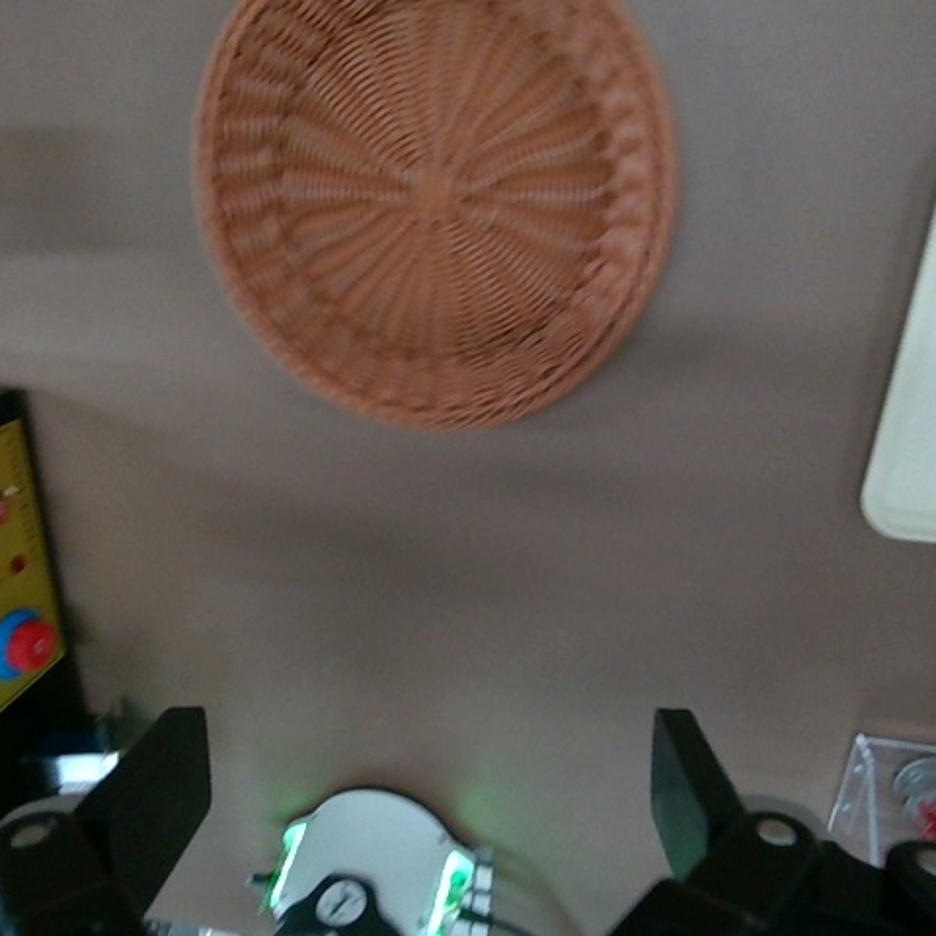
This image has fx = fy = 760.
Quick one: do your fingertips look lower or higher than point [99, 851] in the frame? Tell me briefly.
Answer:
The fingertips are higher in the frame.
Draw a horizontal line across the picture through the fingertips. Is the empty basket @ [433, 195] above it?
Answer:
Yes.
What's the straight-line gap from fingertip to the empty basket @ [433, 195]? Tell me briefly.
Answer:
I estimate 16 inches.
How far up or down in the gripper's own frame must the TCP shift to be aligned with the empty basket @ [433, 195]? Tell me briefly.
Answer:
Move 7 inches up.
